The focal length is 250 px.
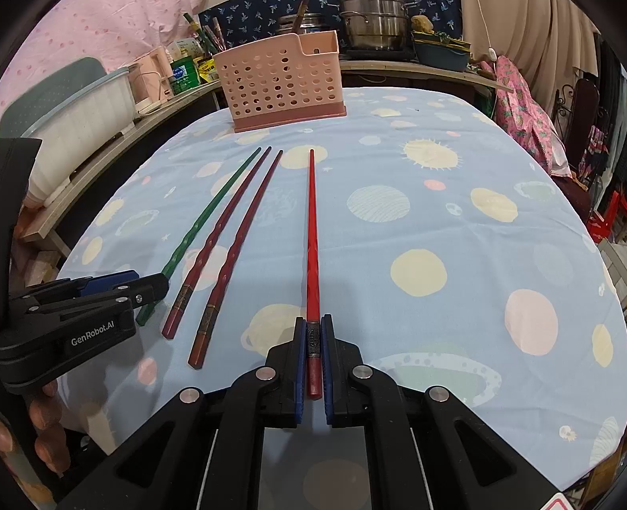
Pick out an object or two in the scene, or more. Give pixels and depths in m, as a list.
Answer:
- bright red chopstick (312, 220): 0.181 m
- basket (280, 83): 0.295 m

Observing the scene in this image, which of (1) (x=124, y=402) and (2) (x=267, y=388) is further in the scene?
(1) (x=124, y=402)

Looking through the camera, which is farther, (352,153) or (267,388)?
(352,153)

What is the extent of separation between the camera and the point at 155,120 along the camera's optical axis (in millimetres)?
447

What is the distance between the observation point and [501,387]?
8.4 cm

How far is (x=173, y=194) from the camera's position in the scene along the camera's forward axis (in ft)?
0.852

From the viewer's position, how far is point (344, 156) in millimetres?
241

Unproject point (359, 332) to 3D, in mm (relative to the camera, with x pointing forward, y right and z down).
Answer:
(122, 24, 40)

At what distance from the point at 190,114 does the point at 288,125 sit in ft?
2.060

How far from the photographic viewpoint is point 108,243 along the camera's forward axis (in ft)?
0.748

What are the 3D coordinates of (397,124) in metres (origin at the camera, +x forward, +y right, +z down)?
(0.285, 0.112, -0.176)

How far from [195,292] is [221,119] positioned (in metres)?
0.455

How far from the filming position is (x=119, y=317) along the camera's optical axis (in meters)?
0.084

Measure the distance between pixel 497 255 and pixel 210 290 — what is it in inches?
7.82

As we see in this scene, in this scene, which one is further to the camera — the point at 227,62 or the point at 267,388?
the point at 227,62

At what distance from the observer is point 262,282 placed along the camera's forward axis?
15.3 cm

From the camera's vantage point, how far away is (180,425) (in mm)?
46

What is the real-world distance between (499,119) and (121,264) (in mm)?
1177
